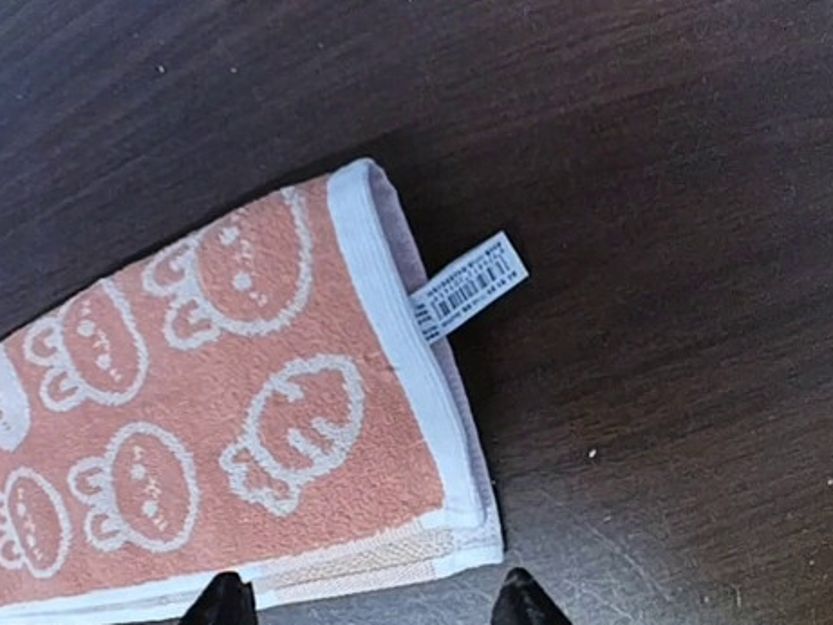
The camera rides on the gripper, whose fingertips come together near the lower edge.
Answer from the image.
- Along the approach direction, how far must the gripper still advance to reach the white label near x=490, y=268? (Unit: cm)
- 9.6 cm
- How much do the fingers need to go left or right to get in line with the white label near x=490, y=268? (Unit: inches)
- Right by 1.4 in
